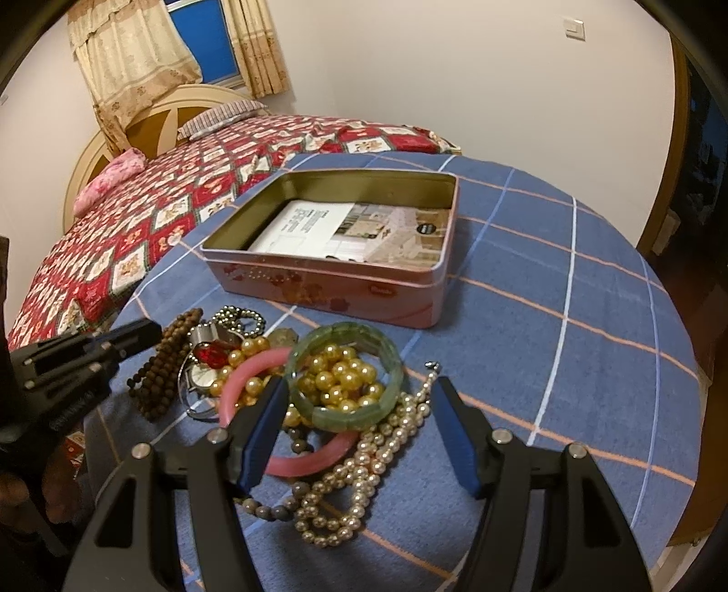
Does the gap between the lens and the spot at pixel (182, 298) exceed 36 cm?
No.
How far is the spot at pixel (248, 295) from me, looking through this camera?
About 22.4 cm.
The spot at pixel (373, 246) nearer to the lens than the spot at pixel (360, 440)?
No.
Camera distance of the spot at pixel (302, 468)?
About 11.6 cm.
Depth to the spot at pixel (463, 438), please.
About 7.4 cm.
